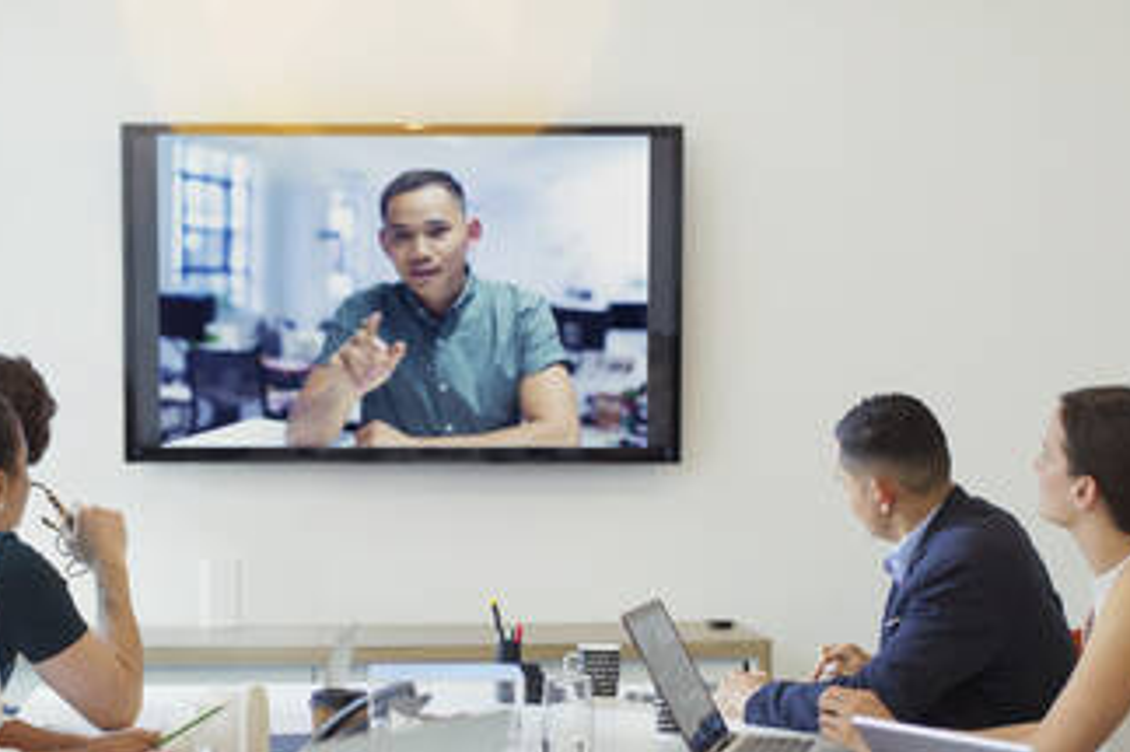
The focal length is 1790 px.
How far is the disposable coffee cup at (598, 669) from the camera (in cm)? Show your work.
Edges: (598, 642), (598, 697)
Actual size ~ 10.7 cm
Apparent size = 697 - 642 = 55 px
Distance from the camera = focal length * actual size / apparent size = 1790 * 10.7 / 55 = 348.2 cm
